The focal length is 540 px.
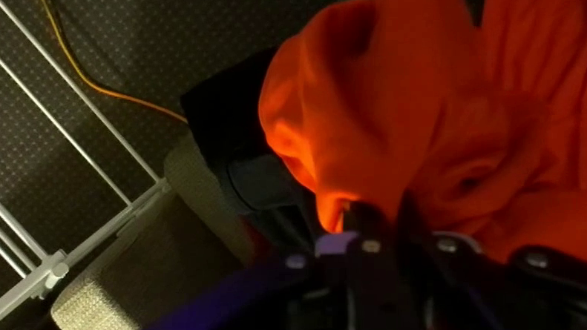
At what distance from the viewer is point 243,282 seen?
11.2 centimetres

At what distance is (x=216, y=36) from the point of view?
1.21 metres

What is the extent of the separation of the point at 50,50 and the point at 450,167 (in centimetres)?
128.1

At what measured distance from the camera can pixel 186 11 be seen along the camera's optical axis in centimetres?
120.0

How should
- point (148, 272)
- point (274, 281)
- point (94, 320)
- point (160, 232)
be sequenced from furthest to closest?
point (160, 232) → point (148, 272) → point (94, 320) → point (274, 281)

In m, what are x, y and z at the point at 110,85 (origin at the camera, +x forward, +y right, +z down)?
(1.260, -0.427, -0.185)

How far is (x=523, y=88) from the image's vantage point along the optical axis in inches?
19.14

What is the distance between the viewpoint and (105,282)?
0.63 metres

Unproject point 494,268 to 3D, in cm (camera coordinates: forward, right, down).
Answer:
(12.2, 4.5, 2.3)

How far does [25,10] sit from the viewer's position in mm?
1236

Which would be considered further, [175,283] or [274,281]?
[175,283]

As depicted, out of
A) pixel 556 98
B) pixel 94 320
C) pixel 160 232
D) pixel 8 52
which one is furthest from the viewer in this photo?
pixel 8 52

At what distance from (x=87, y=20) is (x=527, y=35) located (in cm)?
101.4

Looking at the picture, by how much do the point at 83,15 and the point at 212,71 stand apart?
321mm

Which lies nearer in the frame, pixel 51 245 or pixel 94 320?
pixel 94 320

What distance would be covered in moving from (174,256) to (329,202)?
0.62 metres

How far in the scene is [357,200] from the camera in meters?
0.16

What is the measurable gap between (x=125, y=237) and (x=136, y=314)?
0.396ft

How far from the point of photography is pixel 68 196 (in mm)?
1342

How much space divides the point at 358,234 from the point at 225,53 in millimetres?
1119

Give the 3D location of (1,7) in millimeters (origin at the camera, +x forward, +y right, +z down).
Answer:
(1224, -661, -356)

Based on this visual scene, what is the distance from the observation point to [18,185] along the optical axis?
1.35 metres

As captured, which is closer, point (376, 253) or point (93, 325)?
point (376, 253)
